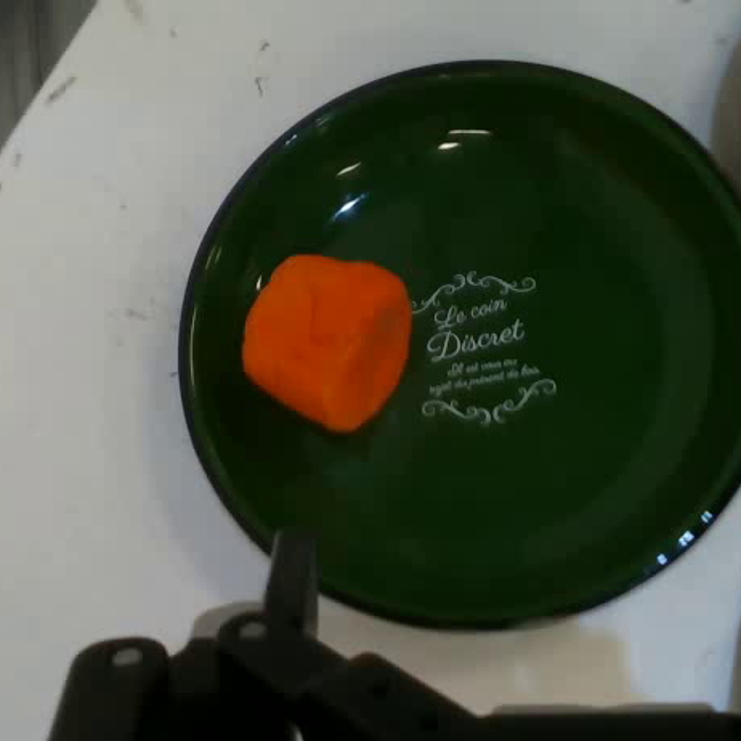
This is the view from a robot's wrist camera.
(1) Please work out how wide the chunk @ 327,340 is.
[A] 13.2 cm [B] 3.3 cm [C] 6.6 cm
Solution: C
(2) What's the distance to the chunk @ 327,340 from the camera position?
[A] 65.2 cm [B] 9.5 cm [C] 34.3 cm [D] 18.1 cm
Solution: C
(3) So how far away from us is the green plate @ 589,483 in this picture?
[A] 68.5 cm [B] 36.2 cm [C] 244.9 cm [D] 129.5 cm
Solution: B
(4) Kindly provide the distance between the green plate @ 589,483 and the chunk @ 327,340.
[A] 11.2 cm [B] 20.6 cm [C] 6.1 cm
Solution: A
